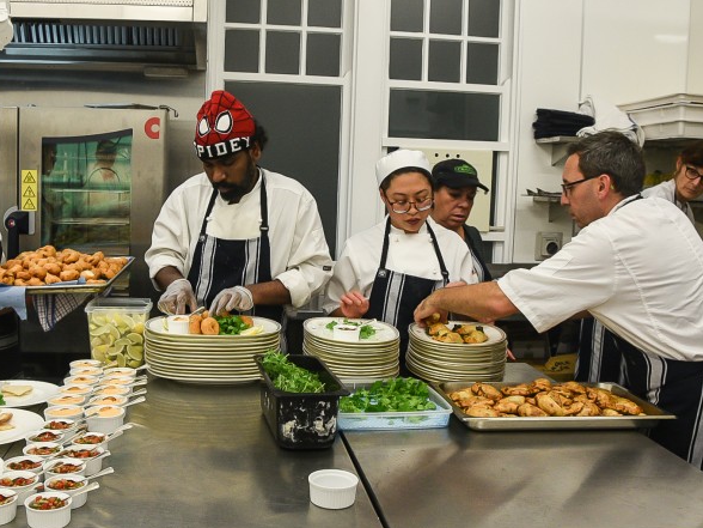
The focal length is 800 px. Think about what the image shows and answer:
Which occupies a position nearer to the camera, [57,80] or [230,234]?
[230,234]

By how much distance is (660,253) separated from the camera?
2.42 meters

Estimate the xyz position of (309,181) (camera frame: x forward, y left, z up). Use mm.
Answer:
(5198, 278, 539)

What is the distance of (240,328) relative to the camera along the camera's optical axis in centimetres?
245

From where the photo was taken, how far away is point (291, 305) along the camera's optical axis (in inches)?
130

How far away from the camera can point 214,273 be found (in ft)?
10.7

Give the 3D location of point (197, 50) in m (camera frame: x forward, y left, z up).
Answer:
(4.40, 0.85, 1.18)

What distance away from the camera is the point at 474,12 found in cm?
530

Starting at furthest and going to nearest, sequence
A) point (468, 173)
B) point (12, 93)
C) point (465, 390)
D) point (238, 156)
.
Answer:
point (12, 93), point (468, 173), point (238, 156), point (465, 390)

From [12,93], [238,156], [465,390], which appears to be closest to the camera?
[465,390]

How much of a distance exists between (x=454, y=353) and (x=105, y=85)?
3211mm

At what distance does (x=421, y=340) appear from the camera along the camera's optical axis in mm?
2537

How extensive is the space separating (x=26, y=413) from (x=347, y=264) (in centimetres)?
156

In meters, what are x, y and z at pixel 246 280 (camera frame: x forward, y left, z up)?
(3.27, 0.43, -0.07)

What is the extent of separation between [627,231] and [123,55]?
128 inches

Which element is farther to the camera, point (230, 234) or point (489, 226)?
point (489, 226)

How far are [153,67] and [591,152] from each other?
2946mm

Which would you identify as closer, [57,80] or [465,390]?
[465,390]

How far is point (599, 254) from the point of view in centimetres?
241

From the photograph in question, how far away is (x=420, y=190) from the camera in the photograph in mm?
3126

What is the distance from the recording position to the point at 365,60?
503cm

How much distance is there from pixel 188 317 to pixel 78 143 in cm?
203

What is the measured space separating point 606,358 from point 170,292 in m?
1.50
